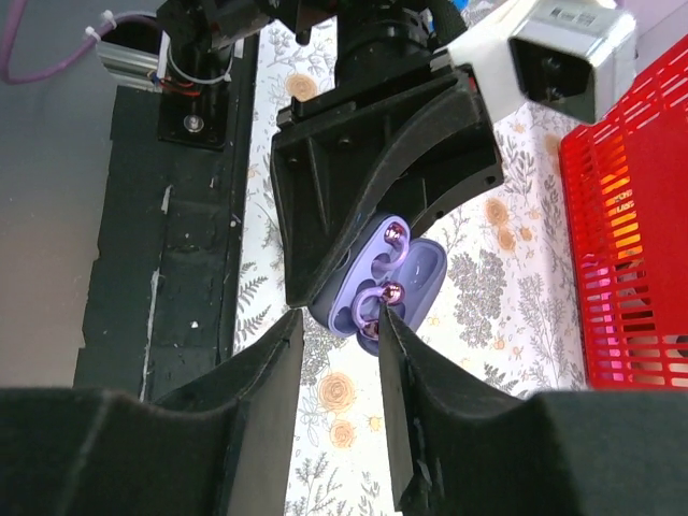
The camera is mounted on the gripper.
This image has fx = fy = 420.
* **the spot at pixel (558,298) distance from lens:** 57.9 cm
* **lens-to-spot at pixel (398,109) distance:** 18.3 cm
* **depth to the spot at pixel (264,478):** 7.5 cm
* **straight-line distance the spot at pixel (264,478) to the spot at pixel (558,298):** 59.1 cm
